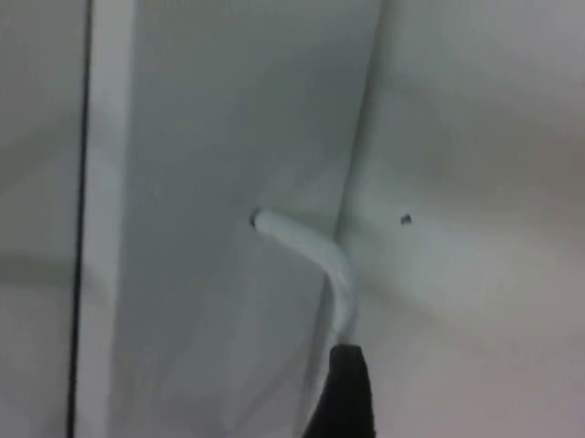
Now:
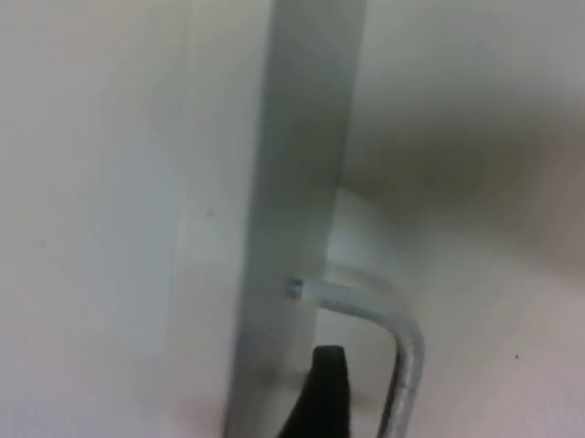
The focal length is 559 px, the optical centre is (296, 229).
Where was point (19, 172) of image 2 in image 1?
[519, 251]
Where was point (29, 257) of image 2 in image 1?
[501, 355]
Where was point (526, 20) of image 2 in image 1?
out of view
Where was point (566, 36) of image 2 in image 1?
out of view
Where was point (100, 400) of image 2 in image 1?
out of view
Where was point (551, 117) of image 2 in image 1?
out of view
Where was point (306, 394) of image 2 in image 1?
on the gripper
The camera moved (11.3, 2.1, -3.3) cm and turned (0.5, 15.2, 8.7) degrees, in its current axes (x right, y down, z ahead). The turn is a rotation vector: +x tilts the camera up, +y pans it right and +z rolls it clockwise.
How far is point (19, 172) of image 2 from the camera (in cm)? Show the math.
Match in image 1: (519, 251)
Lens distortion: small
With the camera's turn undone = (519, 251) rotated by (-0.5, -15.2, -8.7) degrees = (362, 233)
Parallax in x = 362 - 19 = 343 px
Pixels from centre = 362 - 296 = 66 px
Depth = (focal length × move right - pixels from centre × move ahead) / parallax = (559 × 11.3 - 66 × (-3.3)) / 343 = (6316.7 - (-217.8)) / 343 = 6534.5 / 343 = 19.1 cm
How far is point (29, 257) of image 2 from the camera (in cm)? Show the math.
Match in image 1: (501, 355)
Lens distortion: small
With the camera's turn undone = (501, 355) rotated by (-0.5, -15.2, -8.7) degrees = (361, 333)
Parallax in x = 361 - 29 = 332 px
Pixels from centre = 361 - 296 = 65 px
Depth = (focal length × move right - pixels from centre × move ahead) / parallax = (559 × 11.3 - 65 × (-3.3)) / 332 = (6316.7 - (-214.5)) / 332 = 6531.2 / 332 = 19.7 cm
